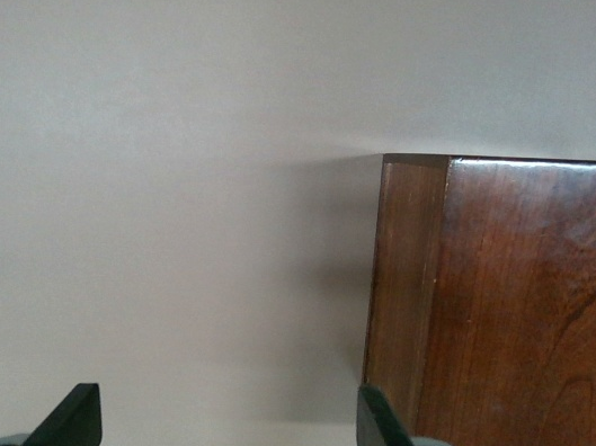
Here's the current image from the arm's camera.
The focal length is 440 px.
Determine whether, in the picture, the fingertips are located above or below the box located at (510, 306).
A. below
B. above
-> A
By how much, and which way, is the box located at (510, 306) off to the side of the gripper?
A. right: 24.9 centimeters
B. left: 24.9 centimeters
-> A
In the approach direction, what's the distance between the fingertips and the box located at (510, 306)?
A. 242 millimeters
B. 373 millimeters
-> A
